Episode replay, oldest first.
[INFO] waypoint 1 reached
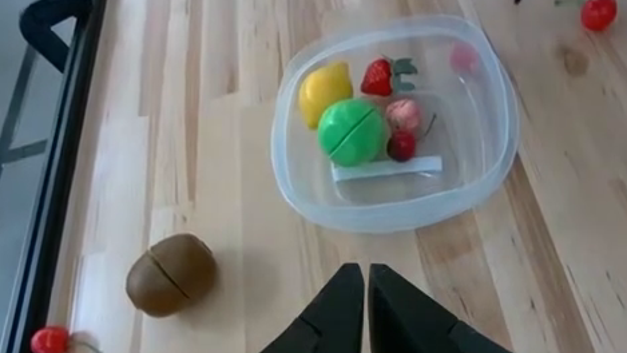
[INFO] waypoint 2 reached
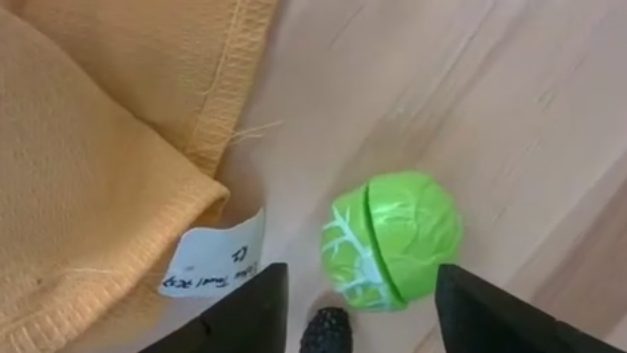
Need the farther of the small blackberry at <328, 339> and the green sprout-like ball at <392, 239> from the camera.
The small blackberry
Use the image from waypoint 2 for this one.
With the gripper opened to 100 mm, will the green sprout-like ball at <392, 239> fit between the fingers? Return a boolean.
True
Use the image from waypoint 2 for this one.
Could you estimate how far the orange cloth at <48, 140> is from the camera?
127 mm
